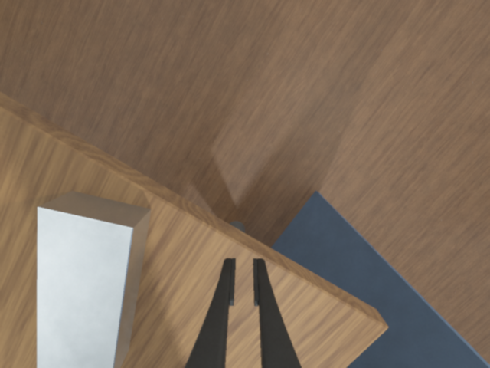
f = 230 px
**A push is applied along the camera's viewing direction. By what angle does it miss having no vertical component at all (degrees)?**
~73°

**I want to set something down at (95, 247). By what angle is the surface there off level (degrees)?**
~0°

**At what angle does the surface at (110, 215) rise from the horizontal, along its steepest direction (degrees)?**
~90°

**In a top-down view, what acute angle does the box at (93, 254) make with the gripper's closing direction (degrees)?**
~76°

